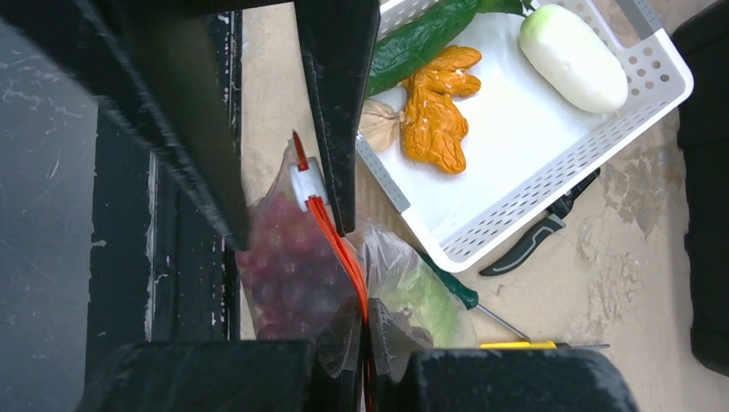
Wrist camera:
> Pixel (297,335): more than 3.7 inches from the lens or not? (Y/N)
Y
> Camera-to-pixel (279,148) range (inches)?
14.1
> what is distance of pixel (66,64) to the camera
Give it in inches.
2.8
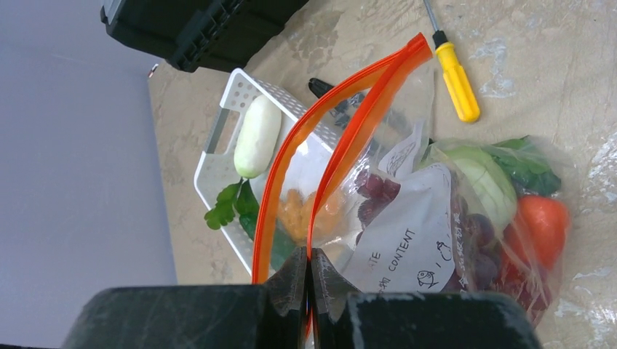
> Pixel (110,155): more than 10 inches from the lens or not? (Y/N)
Y
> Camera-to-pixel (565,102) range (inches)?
10.1
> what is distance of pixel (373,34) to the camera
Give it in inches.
15.0
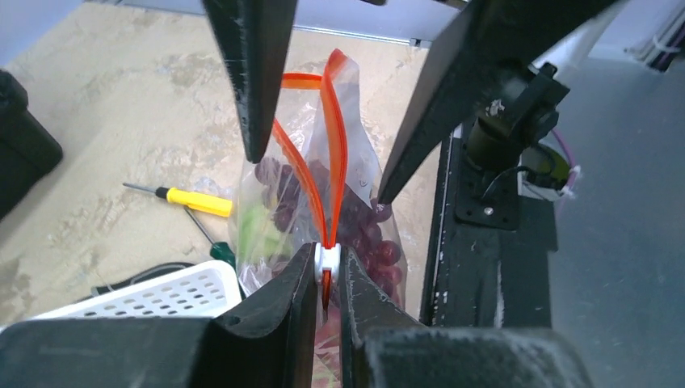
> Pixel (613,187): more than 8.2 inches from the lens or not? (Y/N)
Y
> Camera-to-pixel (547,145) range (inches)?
17.8
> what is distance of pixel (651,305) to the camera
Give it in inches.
13.5
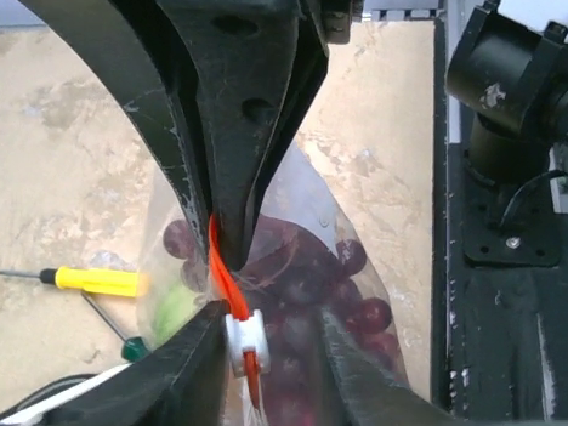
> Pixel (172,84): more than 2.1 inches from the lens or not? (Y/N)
Y
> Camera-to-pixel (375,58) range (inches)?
22.5
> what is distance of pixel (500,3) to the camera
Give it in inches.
13.2
